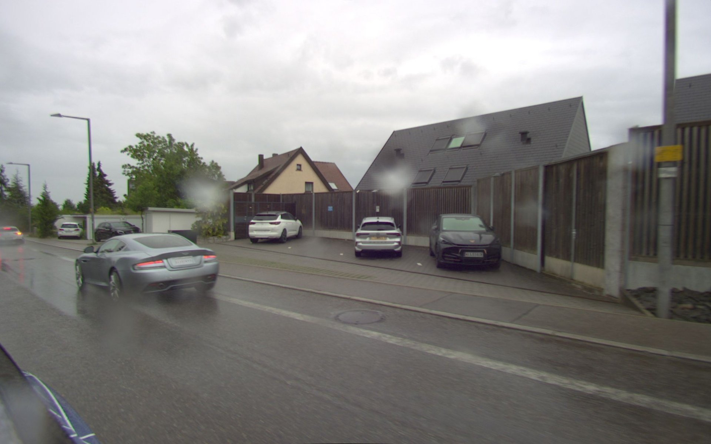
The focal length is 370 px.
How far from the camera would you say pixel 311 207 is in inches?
907

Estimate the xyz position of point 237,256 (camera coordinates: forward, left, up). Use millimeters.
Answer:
(6499, 1970, -612)

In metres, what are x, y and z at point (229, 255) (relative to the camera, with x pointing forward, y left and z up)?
(6.30, 2.05, -0.58)

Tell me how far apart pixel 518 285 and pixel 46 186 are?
1788 inches

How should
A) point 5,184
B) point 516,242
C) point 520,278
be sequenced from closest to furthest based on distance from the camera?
point 520,278
point 516,242
point 5,184

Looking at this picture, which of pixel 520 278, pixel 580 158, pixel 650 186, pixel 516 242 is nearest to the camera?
pixel 650 186

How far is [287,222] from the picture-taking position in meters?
19.9

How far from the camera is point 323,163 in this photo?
155 ft

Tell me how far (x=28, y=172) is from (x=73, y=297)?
46209 millimetres

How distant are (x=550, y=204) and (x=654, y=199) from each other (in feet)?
9.96

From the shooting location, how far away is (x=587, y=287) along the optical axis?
8.32 m

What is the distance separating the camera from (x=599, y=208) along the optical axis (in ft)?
26.3

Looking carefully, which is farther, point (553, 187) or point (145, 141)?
point (145, 141)

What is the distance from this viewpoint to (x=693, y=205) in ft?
21.4

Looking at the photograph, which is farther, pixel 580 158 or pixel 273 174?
pixel 273 174

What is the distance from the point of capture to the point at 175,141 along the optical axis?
140 ft

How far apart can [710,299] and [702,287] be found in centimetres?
49

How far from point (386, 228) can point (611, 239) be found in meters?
6.83

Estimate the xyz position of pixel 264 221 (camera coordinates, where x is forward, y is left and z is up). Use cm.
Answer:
(1871, 435, -5)

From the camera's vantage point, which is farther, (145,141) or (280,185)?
(145,141)

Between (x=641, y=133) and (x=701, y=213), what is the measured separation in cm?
168

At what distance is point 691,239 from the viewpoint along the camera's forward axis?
6.48 metres

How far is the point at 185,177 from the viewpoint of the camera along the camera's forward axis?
33.2 metres
